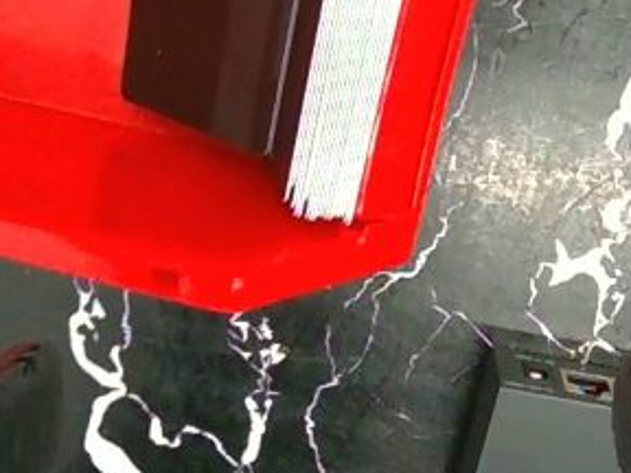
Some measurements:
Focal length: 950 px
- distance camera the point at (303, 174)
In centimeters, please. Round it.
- ~22cm
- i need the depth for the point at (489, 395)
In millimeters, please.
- ~280mm
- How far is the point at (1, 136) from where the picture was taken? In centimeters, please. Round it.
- ~25cm
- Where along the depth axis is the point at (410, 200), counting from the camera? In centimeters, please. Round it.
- ~24cm
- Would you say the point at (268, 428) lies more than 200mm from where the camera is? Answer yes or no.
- yes
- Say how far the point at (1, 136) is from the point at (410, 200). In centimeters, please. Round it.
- ~11cm
